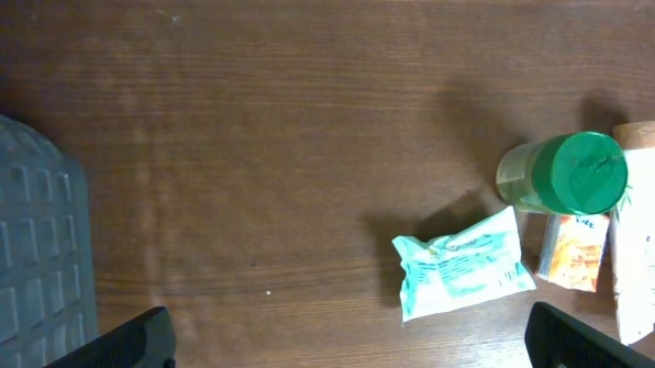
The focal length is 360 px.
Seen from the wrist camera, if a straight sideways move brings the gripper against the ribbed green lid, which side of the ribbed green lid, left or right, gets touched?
left
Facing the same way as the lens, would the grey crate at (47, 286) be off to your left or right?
left
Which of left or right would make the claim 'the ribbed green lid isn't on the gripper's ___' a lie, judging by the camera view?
right
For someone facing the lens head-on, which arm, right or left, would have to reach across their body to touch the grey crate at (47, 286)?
left
